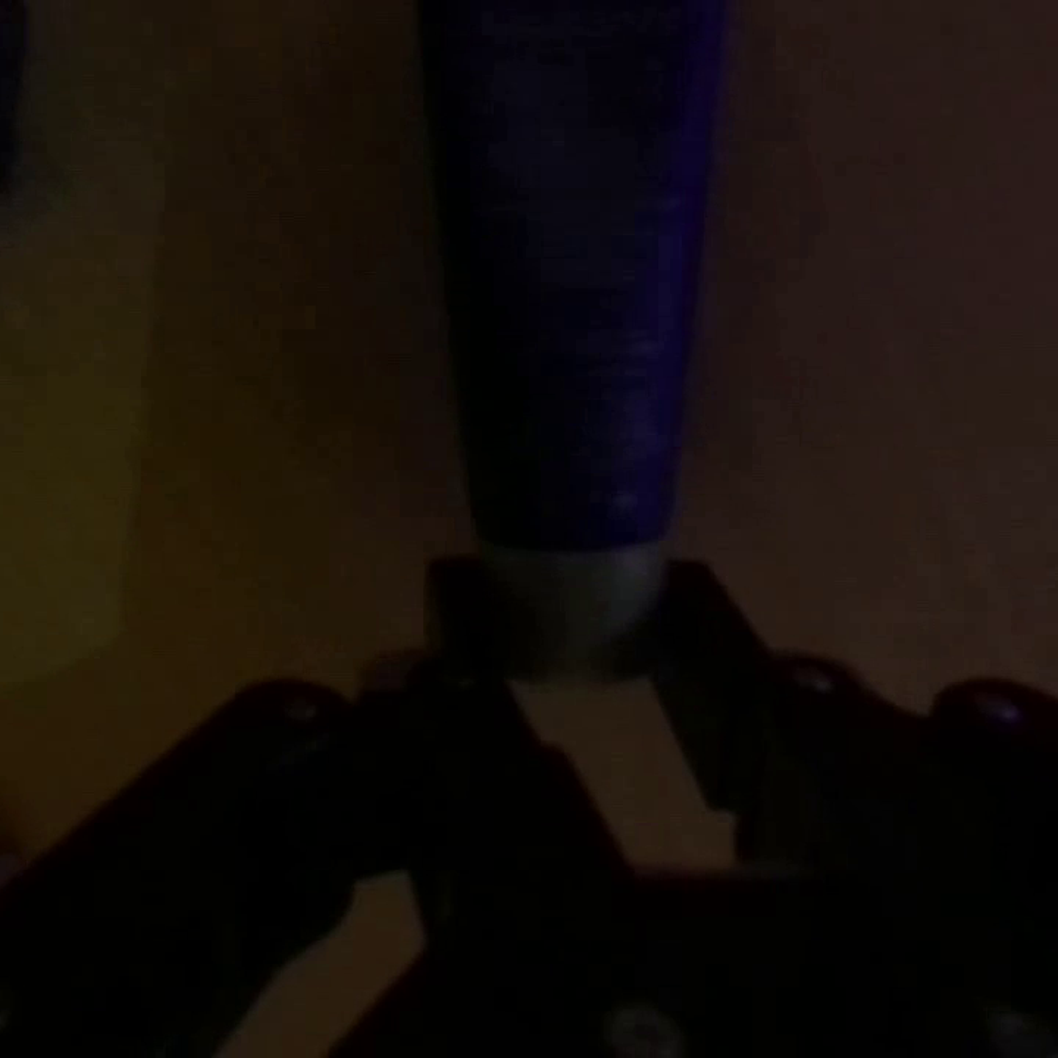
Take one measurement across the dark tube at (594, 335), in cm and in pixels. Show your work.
Real size ≈ 3.4 cm
Edge pixels: (450, 335), (691, 335)
Size in pixels = 691 − 450 = 241 px
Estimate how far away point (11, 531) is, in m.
0.198
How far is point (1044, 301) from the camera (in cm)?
19.0
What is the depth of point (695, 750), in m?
0.149
